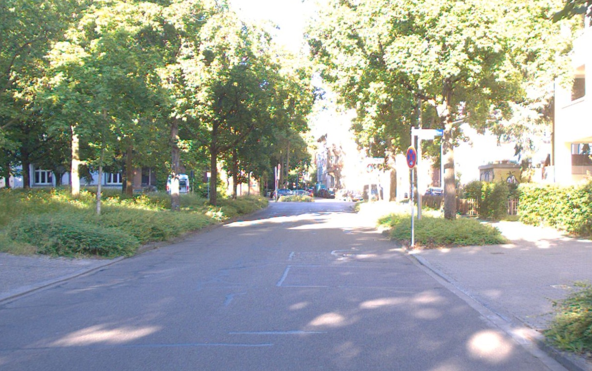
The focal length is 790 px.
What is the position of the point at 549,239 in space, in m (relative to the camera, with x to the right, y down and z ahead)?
(7.23, 1.47, 22.21)

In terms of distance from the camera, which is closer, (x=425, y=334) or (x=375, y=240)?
(x=425, y=334)

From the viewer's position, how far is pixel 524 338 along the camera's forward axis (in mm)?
8257

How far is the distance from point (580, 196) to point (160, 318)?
56.7ft

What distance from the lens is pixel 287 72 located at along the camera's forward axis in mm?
42117

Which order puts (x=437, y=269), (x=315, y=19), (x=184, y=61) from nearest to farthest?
1. (x=437, y=269)
2. (x=315, y=19)
3. (x=184, y=61)

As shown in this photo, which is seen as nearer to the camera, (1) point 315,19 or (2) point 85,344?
(2) point 85,344

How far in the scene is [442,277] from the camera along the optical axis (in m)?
14.5

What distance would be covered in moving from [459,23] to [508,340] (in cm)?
1254

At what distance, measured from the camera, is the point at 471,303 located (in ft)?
35.9

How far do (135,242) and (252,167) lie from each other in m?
36.9

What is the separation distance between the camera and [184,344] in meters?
7.96

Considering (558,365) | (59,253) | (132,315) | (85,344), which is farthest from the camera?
(59,253)

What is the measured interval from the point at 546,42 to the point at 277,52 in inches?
976

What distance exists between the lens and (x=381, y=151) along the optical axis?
5719 centimetres

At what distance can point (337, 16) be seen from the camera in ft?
67.5

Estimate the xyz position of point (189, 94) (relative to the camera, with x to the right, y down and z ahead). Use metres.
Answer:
(-4.62, -3.78, 34.71)

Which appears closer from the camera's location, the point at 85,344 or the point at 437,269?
the point at 85,344

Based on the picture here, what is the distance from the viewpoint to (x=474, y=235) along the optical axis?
71.7ft

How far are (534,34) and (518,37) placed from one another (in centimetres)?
78

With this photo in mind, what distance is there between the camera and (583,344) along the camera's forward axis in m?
7.30

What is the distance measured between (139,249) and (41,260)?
148 inches

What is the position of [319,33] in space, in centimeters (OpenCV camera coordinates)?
(65, -394, 2160)
